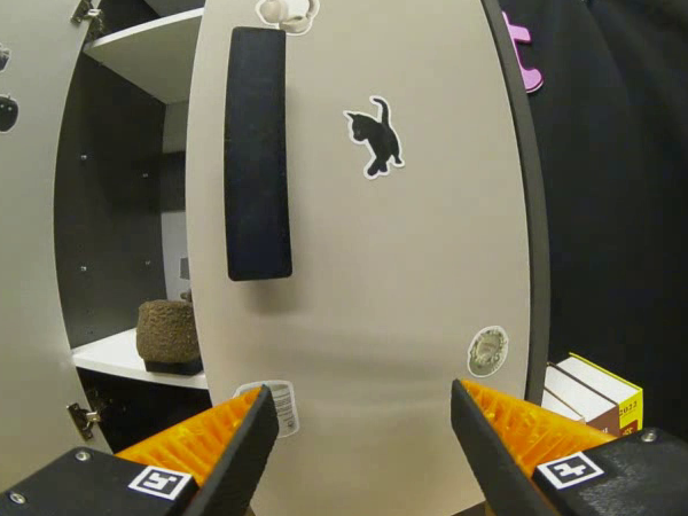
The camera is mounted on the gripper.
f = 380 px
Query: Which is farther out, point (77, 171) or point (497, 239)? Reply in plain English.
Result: That's point (77, 171).
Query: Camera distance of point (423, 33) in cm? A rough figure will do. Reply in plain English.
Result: Estimated at 25cm.
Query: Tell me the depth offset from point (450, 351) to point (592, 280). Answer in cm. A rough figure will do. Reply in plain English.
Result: Around 48cm deeper.
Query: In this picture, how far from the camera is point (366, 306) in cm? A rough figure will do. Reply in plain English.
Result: Point (366, 306) sits about 25cm away.
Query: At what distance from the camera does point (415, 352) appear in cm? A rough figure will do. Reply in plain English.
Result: Looks like 26cm.
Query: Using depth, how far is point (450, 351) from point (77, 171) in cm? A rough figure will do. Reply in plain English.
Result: Estimated: 51cm.
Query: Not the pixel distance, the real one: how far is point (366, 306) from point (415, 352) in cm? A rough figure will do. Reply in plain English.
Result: 6cm
